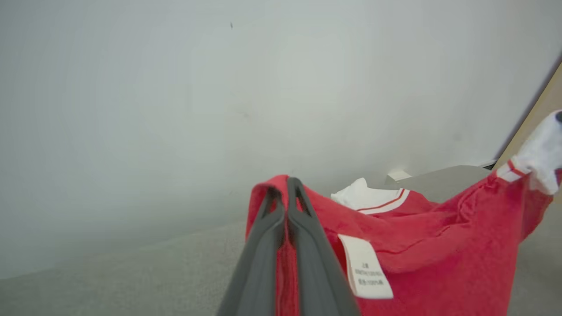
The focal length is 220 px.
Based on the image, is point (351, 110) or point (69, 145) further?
point (351, 110)

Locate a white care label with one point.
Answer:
(365, 273)

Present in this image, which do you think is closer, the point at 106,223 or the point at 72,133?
the point at 72,133

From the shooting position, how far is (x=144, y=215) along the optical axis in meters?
0.48

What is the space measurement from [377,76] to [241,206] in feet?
1.49

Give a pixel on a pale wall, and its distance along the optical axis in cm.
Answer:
(174, 87), 37.0 cm

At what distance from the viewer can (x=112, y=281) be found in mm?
236

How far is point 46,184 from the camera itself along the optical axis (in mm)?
377

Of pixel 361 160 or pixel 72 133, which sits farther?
pixel 361 160

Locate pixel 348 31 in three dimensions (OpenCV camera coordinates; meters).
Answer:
(0.134, -0.251, 0.422)

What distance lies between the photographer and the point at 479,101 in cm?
67.0

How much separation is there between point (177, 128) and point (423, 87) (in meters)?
0.60

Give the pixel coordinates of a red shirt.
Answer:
(440, 246)

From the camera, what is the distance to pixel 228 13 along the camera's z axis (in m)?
0.34

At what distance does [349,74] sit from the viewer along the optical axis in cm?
47.0

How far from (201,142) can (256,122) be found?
4.61 inches

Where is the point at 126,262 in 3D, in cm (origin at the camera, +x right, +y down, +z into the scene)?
(-18.9, 12.9, 26.3)

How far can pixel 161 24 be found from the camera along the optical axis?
0.32 metres

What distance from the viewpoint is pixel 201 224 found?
1.810ft

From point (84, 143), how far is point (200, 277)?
0.32 metres
